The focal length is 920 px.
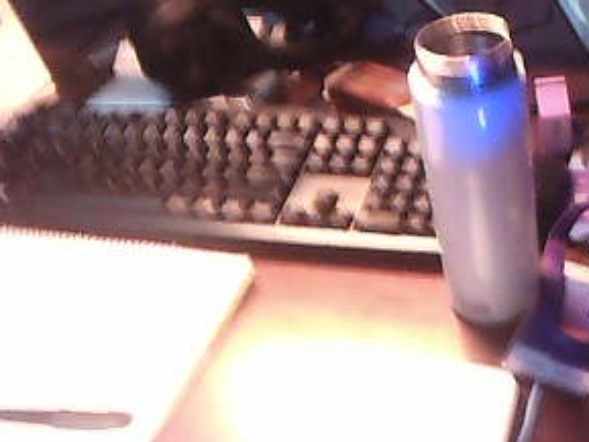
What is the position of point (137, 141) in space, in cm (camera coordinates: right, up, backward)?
(-13.0, 6.7, -81.7)

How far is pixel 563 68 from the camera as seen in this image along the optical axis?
0.84 meters

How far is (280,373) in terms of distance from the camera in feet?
2.02

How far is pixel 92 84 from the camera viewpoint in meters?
0.98

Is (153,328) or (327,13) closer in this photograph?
(153,328)

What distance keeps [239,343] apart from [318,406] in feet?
0.29

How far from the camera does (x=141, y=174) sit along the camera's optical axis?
78.7 cm

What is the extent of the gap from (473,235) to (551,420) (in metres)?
0.12

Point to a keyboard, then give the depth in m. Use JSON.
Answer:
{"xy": [212, 163], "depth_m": 0.775}

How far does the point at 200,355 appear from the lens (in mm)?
639

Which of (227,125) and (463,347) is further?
(227,125)

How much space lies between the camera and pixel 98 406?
0.62 m

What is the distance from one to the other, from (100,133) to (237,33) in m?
0.15

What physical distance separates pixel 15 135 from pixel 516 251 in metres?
0.50

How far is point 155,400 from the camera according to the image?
61.4 cm

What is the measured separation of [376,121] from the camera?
75.6cm

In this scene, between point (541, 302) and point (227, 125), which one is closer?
point (541, 302)

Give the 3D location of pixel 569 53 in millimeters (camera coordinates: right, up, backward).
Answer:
(260, 160, -855)
